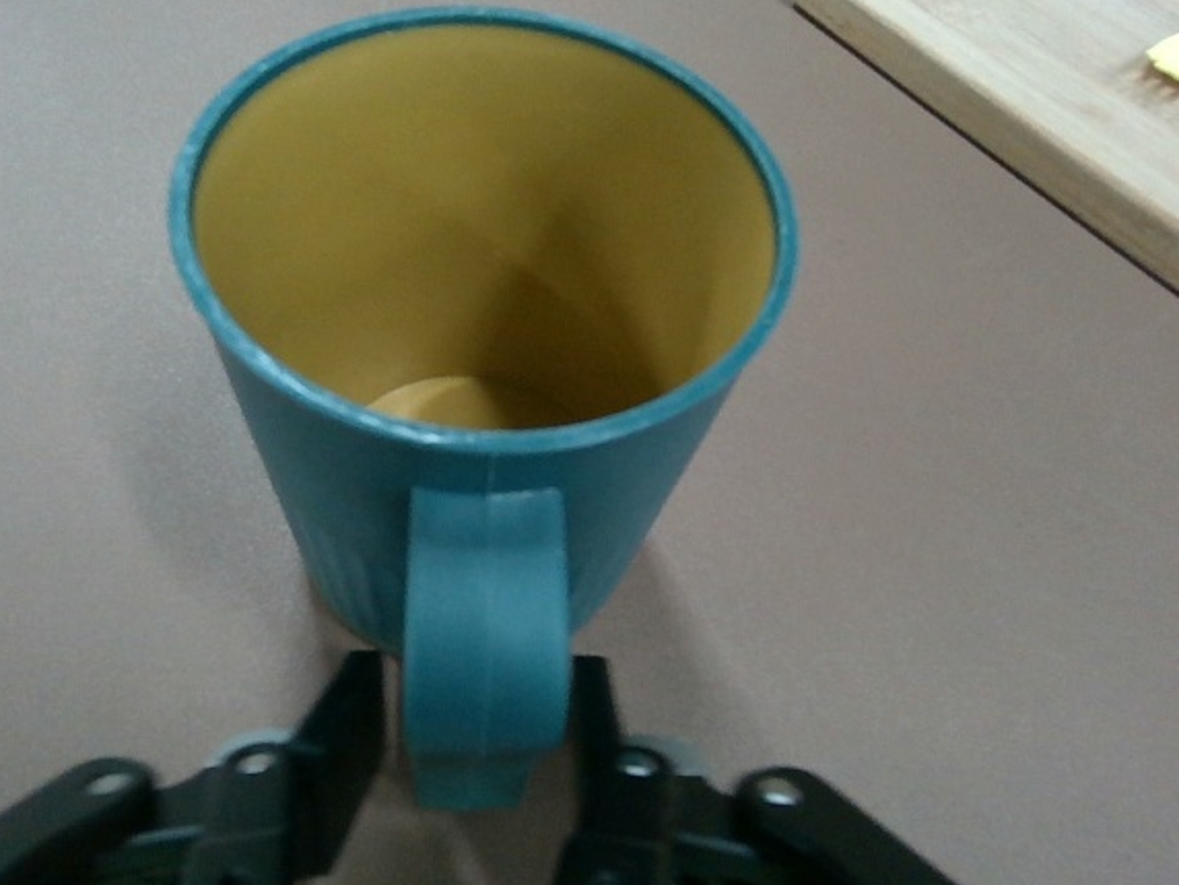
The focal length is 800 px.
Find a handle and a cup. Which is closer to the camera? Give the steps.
Handle: at (489, 578), depth ≈ 8.9 cm
Cup: at (485, 242), depth ≈ 16.3 cm
Comparison: 8.9 < 16.3
Answer: handle
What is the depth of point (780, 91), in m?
0.293
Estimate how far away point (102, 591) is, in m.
0.167
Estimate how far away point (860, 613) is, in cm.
18.1
